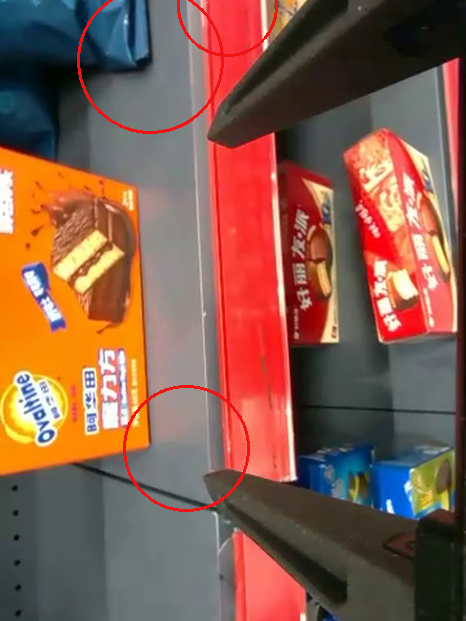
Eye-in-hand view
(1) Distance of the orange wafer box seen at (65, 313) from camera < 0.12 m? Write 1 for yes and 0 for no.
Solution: 0
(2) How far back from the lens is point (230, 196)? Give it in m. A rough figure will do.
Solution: I'd say 0.24 m.
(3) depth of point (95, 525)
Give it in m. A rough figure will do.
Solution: That's 0.32 m.
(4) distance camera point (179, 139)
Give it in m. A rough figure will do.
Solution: That's 0.26 m.
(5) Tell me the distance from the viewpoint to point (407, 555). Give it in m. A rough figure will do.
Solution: Around 0.07 m.
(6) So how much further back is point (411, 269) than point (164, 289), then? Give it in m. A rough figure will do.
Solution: It's 0.19 m farther away.
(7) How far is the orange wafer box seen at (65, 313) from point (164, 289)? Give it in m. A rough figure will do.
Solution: approx 0.06 m
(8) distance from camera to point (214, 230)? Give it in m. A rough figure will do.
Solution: Approximately 0.24 m.
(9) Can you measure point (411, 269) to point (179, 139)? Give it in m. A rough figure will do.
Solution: They're about 0.30 m apart.
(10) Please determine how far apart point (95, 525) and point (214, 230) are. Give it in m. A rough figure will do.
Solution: I get 0.25 m.
